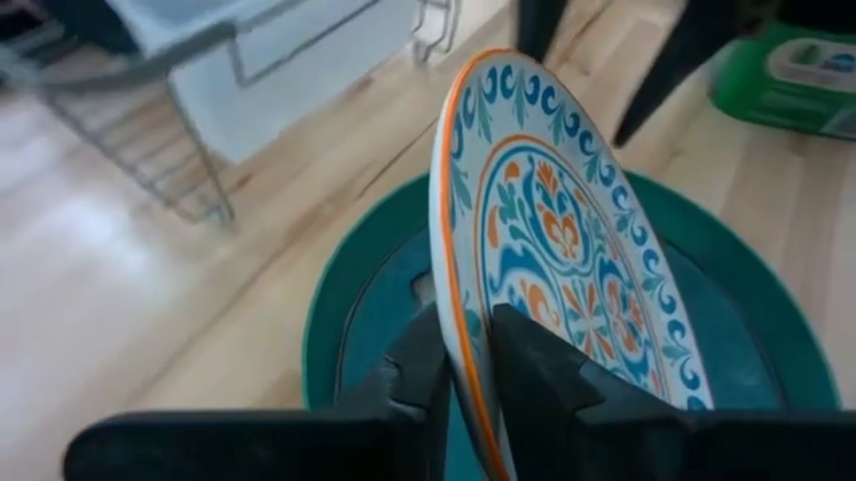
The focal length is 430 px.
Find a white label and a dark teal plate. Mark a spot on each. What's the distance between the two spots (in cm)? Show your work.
White label: at (809, 62), depth ≈ 30.9 cm
Dark teal plate: at (765, 362), depth ≈ 21.2 cm
Difference across the image ≈ 21.8 cm
Depth difference = 30.9 − 21.2 = 9.7 cm
Straight-line distance = √(difference across the image² + depth difference²) = √(21.8² + 9.7²) = 23.9 cm
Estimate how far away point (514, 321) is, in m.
0.09
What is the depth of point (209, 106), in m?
0.24
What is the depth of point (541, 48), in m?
0.21
